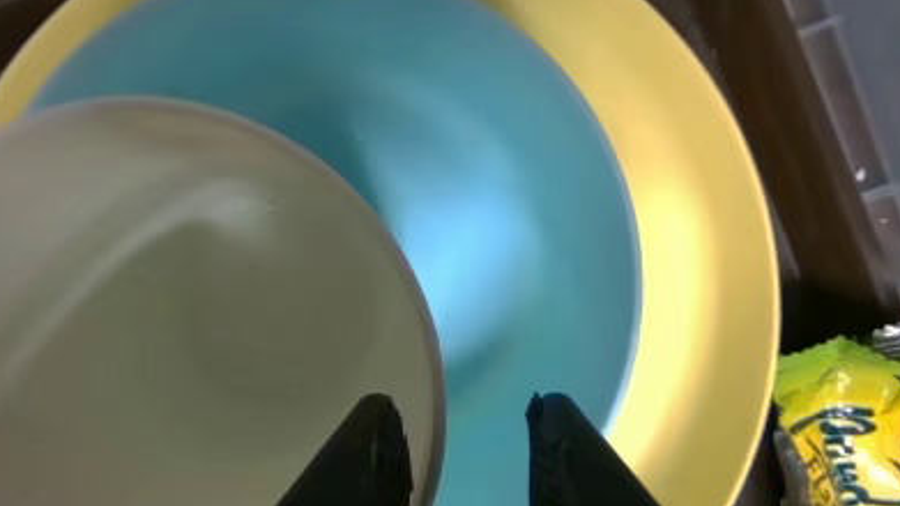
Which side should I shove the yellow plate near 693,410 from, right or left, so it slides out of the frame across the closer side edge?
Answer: Left.
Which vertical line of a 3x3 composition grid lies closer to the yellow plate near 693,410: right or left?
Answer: Right.
